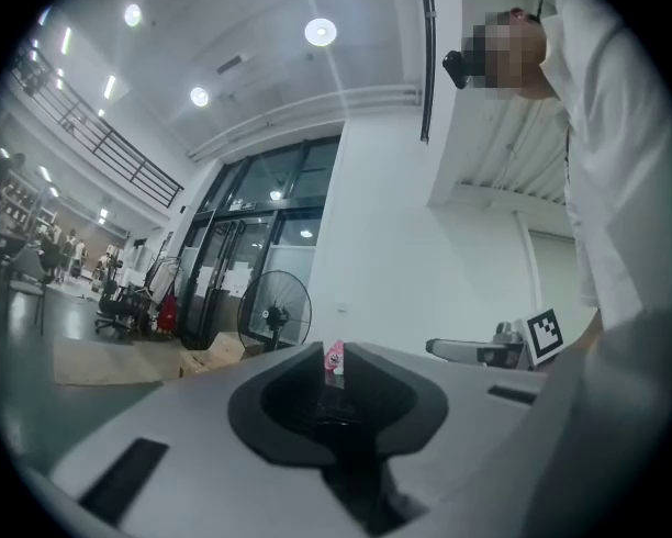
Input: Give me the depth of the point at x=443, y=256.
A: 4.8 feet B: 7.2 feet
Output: A
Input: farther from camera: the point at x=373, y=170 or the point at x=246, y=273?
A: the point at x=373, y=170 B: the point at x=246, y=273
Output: B
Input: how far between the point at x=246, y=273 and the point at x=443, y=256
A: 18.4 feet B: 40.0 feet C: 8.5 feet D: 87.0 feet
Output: C
